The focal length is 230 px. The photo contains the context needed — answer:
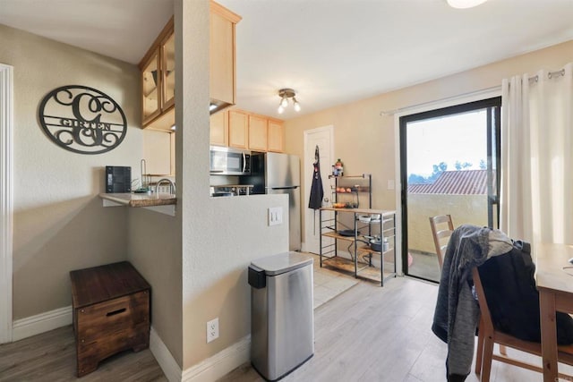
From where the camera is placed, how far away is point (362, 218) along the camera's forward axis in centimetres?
303

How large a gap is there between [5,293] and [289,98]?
333cm

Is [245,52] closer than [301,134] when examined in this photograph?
Yes

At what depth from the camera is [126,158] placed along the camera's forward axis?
2.24 meters

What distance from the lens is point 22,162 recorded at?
179 cm

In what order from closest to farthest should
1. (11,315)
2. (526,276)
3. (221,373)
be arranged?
(526,276), (221,373), (11,315)

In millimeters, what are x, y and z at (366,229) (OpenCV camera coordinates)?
(1166, 560, 3398)

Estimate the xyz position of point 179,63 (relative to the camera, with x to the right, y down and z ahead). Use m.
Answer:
(-0.61, -0.73, 1.34)

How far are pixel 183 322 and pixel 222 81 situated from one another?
1.53 metres

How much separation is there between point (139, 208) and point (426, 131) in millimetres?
3238

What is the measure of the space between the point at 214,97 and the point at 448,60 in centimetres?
230

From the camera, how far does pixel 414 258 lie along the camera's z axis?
3.06 metres

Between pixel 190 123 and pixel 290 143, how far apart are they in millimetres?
3143

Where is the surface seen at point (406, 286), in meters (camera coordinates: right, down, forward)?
(1.40, 1.12, 2.74)

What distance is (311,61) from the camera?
232 cm

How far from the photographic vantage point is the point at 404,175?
305cm

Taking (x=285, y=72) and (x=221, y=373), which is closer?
(x=221, y=373)

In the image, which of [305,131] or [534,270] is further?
[305,131]

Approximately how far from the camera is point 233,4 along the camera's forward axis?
61.5 inches

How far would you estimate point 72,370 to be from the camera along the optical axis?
1.50 meters

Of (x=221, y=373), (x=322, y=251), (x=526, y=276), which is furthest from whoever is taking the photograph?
(x=322, y=251)

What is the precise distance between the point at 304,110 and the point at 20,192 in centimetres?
341

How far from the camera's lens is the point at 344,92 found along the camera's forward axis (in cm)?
312
